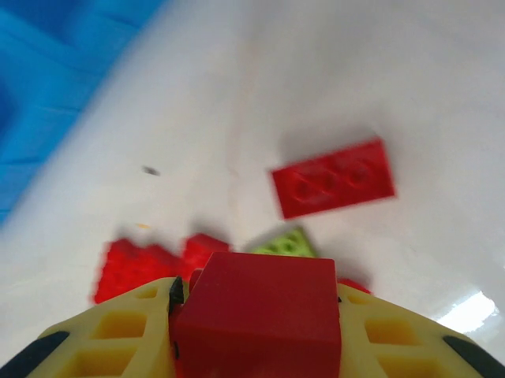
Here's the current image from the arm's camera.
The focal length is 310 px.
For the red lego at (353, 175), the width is 2.9 centimeters.
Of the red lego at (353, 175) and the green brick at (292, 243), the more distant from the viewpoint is the green brick.
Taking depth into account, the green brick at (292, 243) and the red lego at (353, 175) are 5.8 centimeters apart.
